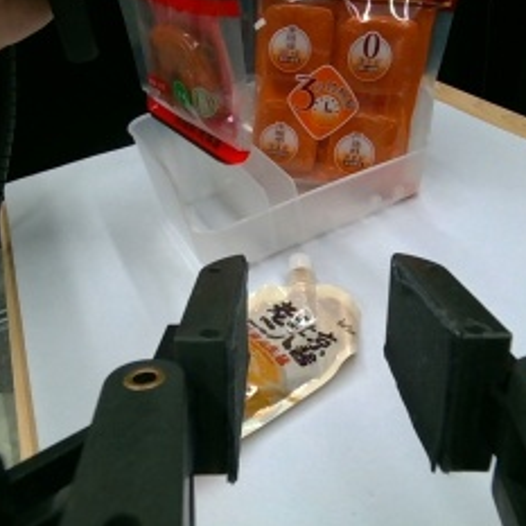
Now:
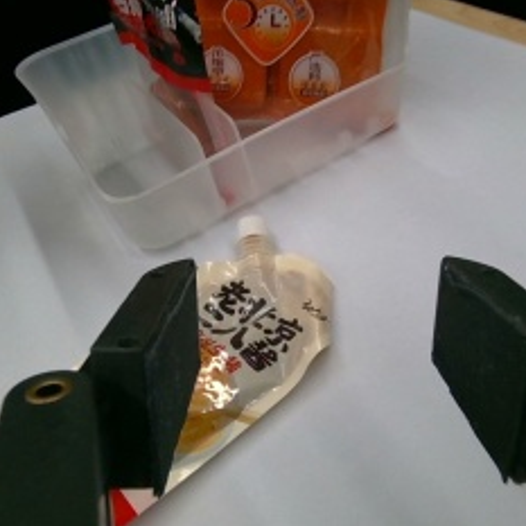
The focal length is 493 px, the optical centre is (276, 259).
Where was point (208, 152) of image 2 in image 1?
[272, 202]
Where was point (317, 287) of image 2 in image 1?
[348, 311]
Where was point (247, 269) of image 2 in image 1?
[294, 293]
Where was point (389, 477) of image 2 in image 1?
[396, 448]
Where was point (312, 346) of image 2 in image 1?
[343, 352]
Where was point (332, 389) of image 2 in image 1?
[357, 385]
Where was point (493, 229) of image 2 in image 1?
[487, 280]
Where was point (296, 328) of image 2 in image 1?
[331, 339]
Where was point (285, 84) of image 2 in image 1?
[331, 155]
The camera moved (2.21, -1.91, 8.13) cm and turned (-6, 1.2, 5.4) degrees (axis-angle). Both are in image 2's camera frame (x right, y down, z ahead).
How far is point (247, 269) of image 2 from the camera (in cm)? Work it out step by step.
In image 1: (294, 293)
Lens distortion: small
With the camera's turn undone = (294, 293) rotated by (6, -1.2, -5.4) degrees = (284, 240)
Shift in x = 284 - 247 = 37 px
Pixels from centre = 284 - 276 = 8 px
Depth = (focal length × move right - pixels from centre × move ahead) / shift = (493 × 2.21 - 8 × 8.13) / 37 = (1089.53 - 65.04) / 37 = 1024.49 / 37 = 27.7 cm
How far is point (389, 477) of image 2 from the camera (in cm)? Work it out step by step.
In image 1: (396, 448)
Lens distortion: small
With the camera's turn undone = (396, 448) rotated by (6, -1.2, -5.4) degrees = (396, 379)
Shift in y = 379 - 477 = -98 px
Pixels from centre = 379 - 259 = 120 px
Depth = (focal length × move down - pixels from centre × move ahead) / shift = (493 × (-1.91) - 120 × 8.13) / (-98) = (-941.63 - 975.6) / (-98) = -1917.23 / (-98) = 19.6 cm
